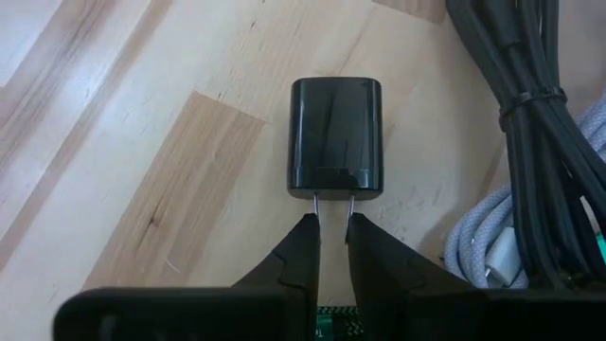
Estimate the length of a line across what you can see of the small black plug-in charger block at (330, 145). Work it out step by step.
Real size ≈ 3.2 cm
Edges: (289, 145), (382, 145)
Size in the image = 382 - 289 = 93 px
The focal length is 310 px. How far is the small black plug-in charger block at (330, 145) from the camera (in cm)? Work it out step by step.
Depth = focal length · real size / size in the image = 310 · 3.2 / 93 = 10.7 cm
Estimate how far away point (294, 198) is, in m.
0.128
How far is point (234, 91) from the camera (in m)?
0.140
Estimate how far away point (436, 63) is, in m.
0.136
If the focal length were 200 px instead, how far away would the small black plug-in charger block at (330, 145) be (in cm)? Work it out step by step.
Depth = focal length · real size / size in the image = 200 · 3.2 / 93 = 6.9 cm
